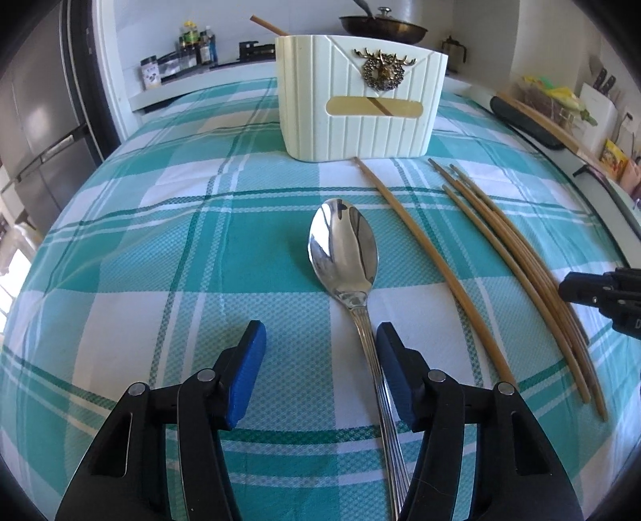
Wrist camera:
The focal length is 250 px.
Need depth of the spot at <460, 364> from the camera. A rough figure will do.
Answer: 0.11 m.
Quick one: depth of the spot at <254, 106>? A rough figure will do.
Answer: 0.36 m, roughly.
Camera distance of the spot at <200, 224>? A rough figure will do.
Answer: About 0.17 m from the camera.
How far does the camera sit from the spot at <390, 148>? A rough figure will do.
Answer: Maybe 0.23 m.
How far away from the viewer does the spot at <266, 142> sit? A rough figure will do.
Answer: Estimated at 0.26 m.
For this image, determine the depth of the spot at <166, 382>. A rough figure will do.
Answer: It's 0.10 m away.
